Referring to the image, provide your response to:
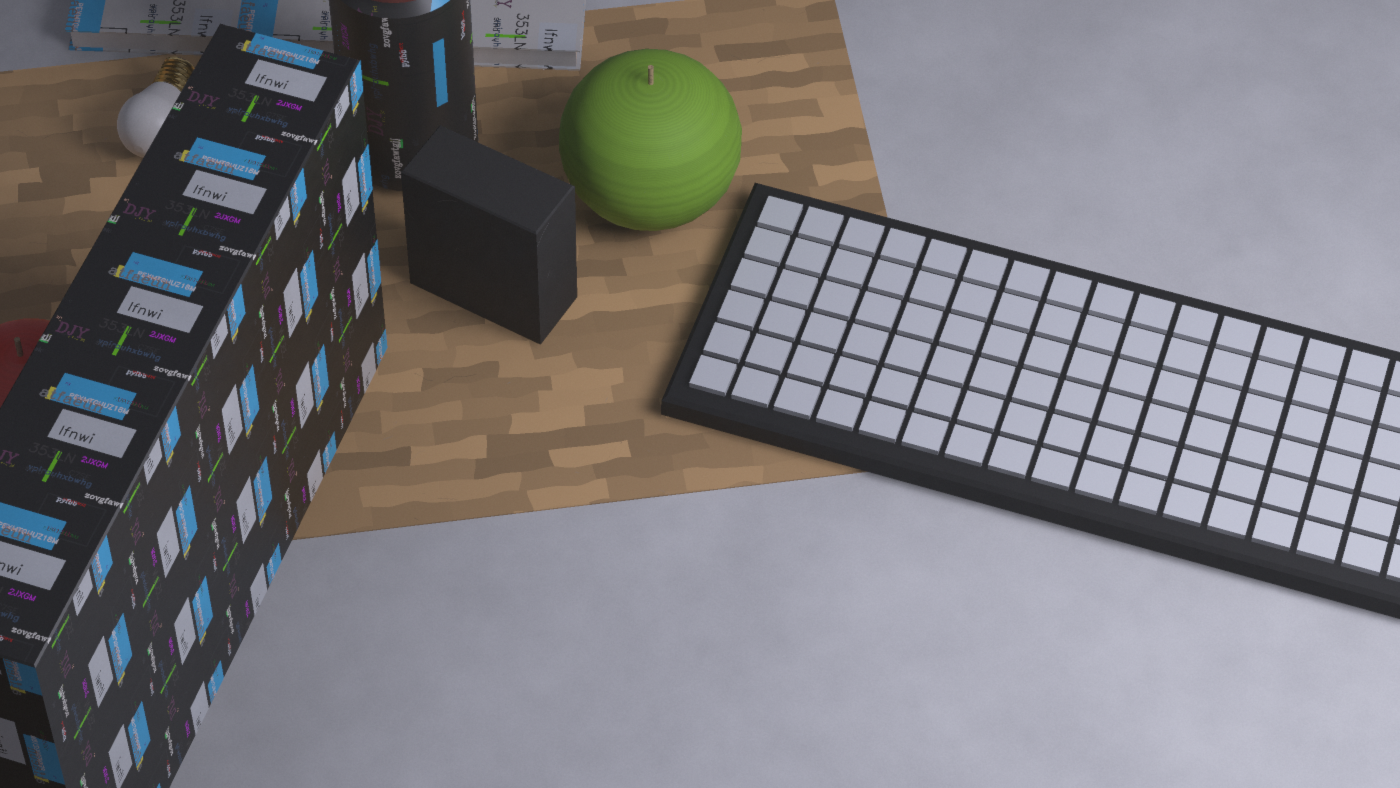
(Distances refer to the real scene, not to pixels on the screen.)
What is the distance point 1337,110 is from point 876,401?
28.6cm

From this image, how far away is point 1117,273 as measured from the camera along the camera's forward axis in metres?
1.571

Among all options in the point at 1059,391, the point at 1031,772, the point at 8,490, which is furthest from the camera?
the point at 1059,391

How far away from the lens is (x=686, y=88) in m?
1.536

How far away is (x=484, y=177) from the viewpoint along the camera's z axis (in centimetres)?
149.8

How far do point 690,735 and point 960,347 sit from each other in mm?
220

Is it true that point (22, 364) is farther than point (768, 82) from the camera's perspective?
No

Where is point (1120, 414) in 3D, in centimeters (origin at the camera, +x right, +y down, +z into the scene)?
(17.9, 0.9, 150.2)

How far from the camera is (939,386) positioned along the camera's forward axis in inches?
59.43

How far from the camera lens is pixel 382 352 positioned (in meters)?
1.533

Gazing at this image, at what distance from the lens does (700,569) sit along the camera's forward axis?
147.2 cm

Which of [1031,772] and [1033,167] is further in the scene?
[1033,167]

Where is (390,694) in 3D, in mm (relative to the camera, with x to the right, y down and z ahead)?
(-126, 122, 1433)

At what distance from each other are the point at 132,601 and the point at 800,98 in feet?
1.543

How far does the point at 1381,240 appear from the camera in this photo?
62.39 inches

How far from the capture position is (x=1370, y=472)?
1485 mm

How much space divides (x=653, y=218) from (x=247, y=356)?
25.4 centimetres
